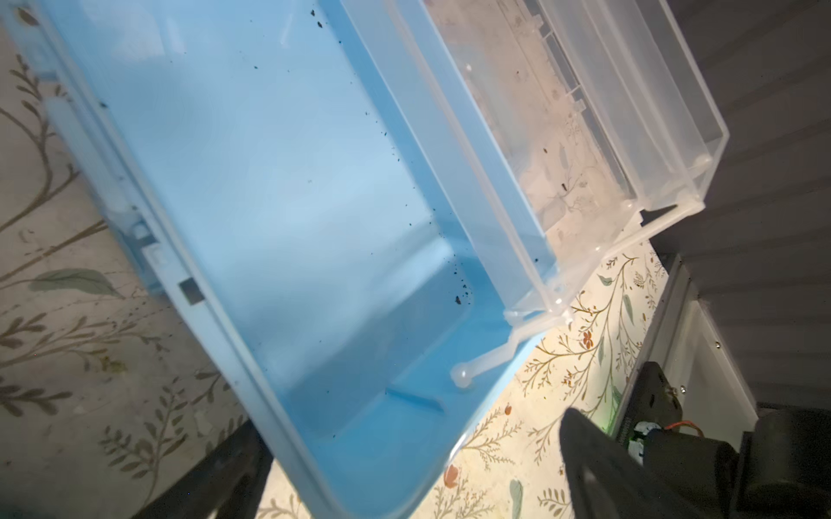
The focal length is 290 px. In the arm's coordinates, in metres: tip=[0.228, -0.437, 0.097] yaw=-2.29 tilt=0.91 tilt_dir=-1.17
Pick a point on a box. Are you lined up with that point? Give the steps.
Box: at (292, 202)
Spot straight below the gripper: (342, 401)
Offset right in the picture ≈ -0.039 m
Offset up in the picture ≈ 0.102 m
Picture right, in the arm's axes = (cos(yaw), sin(yaw)) = (cos(-2.29), sin(-2.29)) = (-0.659, -0.752)
Picture up, in the arm's axes = (-sin(yaw), cos(yaw)) = (0.752, -0.659)
Move = offset right × picture right + offset up × picture up = -0.039 × (-0.659, -0.752) + 0.102 × (0.752, -0.659) = (0.102, -0.038) m
New position = tip + move = (0.228, -0.437) + (0.102, -0.038) = (0.330, -0.475) m
Length of the move = √(0.102² + (-0.038)²) = 0.109 m
Lined up (within 0.02 m)? 0.109 ≥ 0.02, so no
